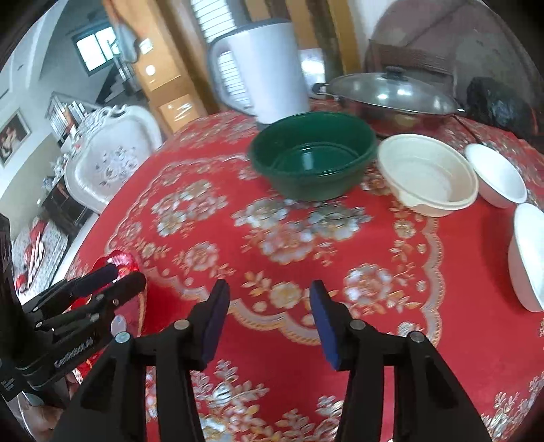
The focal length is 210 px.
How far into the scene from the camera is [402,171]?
24.8 cm

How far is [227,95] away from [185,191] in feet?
0.704

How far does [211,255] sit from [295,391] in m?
0.186

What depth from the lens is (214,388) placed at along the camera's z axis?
0.517ft

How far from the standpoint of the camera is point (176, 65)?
74.9cm

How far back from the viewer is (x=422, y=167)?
242mm

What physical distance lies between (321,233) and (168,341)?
200mm

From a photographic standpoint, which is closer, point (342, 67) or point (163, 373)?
point (163, 373)

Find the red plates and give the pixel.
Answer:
(117, 260)

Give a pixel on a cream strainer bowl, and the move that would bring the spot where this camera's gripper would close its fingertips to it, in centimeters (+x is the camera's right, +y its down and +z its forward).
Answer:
[428,177], offset (23.0, -11.5, 10.4)

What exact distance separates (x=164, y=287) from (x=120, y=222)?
255 mm

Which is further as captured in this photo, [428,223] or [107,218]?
[107,218]

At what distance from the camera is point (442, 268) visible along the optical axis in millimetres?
165

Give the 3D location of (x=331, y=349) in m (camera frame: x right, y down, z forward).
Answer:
(0.026, 0.049, 0.074)

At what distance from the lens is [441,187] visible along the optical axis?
219mm

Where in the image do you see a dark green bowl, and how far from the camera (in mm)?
(313, 156), 323 mm

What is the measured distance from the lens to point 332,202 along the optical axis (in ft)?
0.846

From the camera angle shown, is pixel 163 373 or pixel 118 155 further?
pixel 118 155

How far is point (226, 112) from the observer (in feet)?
2.012

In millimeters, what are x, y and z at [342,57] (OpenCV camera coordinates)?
(311, -734, 622)
